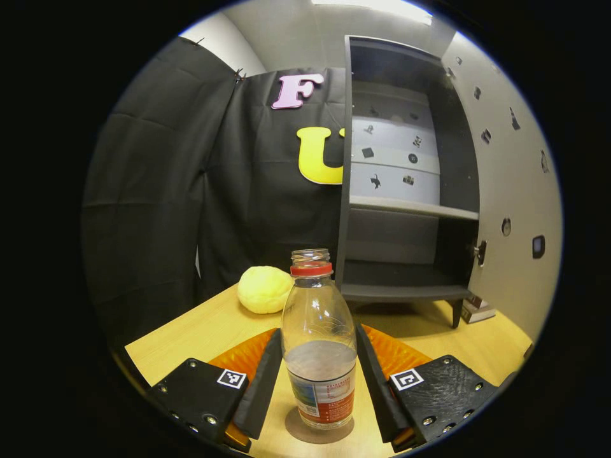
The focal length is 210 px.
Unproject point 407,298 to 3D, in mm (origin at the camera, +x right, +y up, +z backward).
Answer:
(218, -171, -376)

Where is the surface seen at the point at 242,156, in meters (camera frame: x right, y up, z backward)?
(-0.335, 0.426, -0.961)

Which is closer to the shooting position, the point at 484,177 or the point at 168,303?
the point at 484,177

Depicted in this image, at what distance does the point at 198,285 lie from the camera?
1.035 meters

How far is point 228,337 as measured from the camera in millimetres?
392

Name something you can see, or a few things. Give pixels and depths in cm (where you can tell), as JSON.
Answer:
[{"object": "wooden table", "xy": [212, 331], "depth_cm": 41.0}, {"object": "bottle", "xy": [318, 343]}, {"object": "cabinet door", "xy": [512, 190]}, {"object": "round dark coaster", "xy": [318, 434]}, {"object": "dark cabinet", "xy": [407, 190], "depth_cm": 63.4}]

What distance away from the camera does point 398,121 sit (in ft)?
2.015

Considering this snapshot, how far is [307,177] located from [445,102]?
27.71 inches

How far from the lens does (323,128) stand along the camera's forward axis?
870 mm

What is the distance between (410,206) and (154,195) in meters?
1.026

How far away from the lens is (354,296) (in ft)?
1.343

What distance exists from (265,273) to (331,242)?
401 mm

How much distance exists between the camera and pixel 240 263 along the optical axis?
3.224 ft

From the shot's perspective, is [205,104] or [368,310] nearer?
[368,310]

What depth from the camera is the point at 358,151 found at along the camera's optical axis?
0.653 m

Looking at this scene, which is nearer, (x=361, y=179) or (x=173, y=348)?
(x=173, y=348)

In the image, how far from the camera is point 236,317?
50.0 cm

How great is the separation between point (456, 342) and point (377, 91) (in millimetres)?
1013
